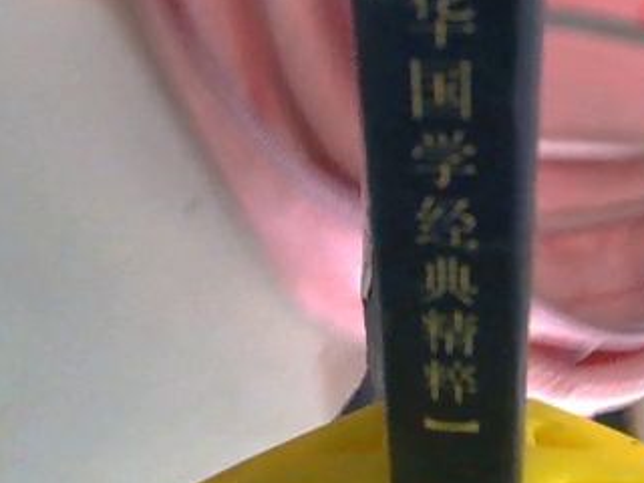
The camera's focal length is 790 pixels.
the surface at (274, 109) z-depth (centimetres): 25.3
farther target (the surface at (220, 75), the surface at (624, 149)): surface at (624, 149)
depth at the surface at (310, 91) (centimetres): 25.9
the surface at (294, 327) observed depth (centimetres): 29.6
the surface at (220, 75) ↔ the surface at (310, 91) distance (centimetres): 3.0
